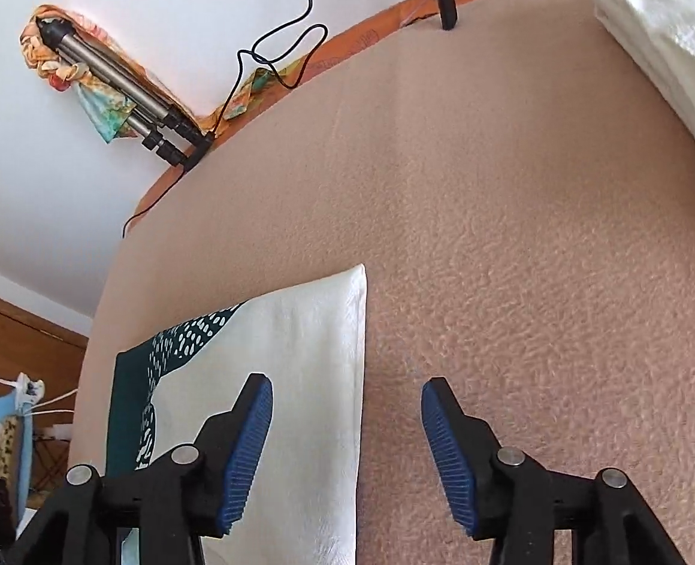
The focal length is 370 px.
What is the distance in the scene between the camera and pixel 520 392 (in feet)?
0.38

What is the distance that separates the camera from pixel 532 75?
0.17m

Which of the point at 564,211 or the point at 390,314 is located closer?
the point at 564,211

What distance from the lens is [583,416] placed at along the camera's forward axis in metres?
0.10

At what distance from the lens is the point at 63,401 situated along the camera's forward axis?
1152 millimetres

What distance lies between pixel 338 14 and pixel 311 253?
30.5 centimetres

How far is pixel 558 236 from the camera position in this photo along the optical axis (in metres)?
0.13

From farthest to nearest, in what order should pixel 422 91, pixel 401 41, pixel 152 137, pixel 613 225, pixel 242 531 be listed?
pixel 152 137
pixel 401 41
pixel 422 91
pixel 242 531
pixel 613 225

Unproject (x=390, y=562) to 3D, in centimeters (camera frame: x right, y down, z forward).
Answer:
(1.7, 10.7, 11.1)

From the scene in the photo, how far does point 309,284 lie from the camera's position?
19.2 cm

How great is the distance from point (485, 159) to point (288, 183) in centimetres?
14.7

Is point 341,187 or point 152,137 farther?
point 152,137

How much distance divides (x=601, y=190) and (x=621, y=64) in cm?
9.0

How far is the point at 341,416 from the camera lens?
0.483 ft

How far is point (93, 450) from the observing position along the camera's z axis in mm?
337

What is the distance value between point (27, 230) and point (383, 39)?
1.08m

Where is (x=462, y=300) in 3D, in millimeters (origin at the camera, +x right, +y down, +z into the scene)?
(46, 7, 144)

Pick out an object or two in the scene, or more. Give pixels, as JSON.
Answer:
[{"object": "black cable", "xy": [268, 62]}]
